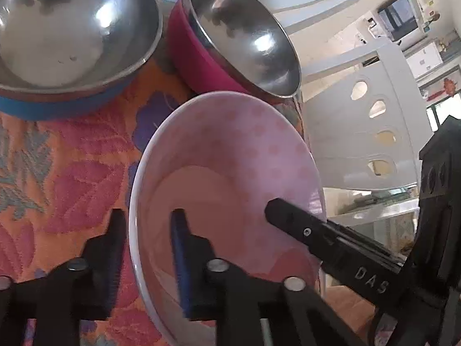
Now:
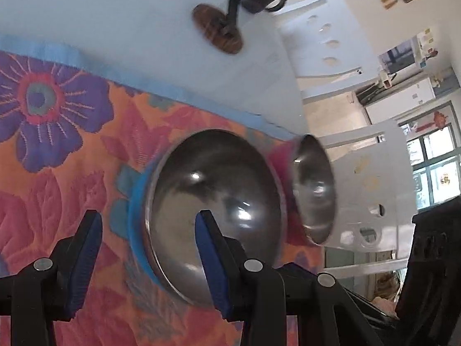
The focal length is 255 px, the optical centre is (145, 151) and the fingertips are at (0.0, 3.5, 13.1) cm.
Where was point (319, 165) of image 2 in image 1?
[253, 15]
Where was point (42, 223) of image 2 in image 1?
out of view
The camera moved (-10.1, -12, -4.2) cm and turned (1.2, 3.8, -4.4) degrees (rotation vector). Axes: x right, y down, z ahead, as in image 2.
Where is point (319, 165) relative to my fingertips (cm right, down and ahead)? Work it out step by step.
Match in image 1: (253, 15)
Lens distortion: too large to triangulate
Depth by eye ≈ 24.1 cm
Right of the camera ≈ 19.8 cm
Down from the camera ≈ 1.6 cm
From the fingertips = (right, down, depth) - fingertips = (19.8, 1.6, 24.1) - (0.0, 3.5, 13.1) = (19.8, -1.9, 11.0) cm
Between the fingers? no
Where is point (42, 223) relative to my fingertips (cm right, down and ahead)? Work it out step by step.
Match in image 1: out of view, so can't triangulate
Depth by eye ≈ 15.3 cm
Right of the camera ≈ -6.8 cm
Down from the camera ≈ 4.8 cm
From the fingertips = (right, down, depth) - fingertips = (-6.8, 4.8, 15.3) - (0.0, 3.5, 13.1) = (-6.8, 1.3, 2.2) cm
Between the fingers? no
